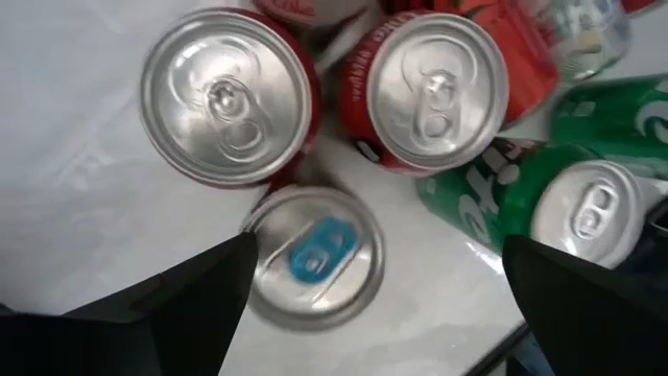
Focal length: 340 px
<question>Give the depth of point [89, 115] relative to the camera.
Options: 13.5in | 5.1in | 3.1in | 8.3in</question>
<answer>8.3in</answer>
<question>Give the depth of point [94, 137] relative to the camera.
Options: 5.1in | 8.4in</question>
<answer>8.4in</answer>
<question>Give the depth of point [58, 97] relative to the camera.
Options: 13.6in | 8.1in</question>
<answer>8.1in</answer>
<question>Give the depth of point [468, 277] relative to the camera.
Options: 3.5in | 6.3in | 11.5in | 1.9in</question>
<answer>11.5in</answer>
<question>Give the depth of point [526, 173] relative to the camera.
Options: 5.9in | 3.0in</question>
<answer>5.9in</answer>
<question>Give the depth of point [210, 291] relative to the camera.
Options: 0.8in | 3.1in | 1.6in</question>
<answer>3.1in</answer>
